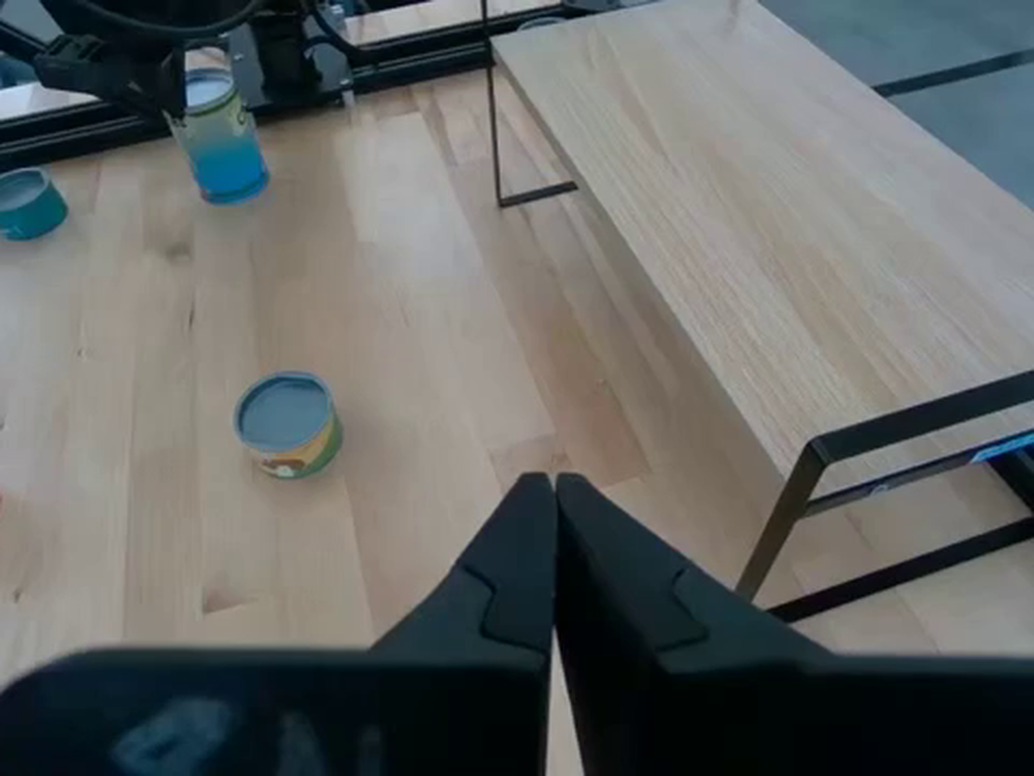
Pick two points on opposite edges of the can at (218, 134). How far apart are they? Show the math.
Physical size ≈ 6.4 cm
Endpoints: (185, 150), (251, 119)
Apparent size = √((251 - 185)² + (150 - 119)²) = 73 px
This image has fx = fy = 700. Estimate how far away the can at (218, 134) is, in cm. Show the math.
Depth = focal length · physical size / apparent size = 700 · 6.4 / 73 = 61.4 cm
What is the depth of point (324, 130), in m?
0.721
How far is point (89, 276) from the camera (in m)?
0.602
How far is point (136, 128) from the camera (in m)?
0.728
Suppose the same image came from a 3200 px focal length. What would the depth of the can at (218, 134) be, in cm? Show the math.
Depth = focal length · physical size / apparent size = 3200 · 6.4 / 73 = 280.5 cm
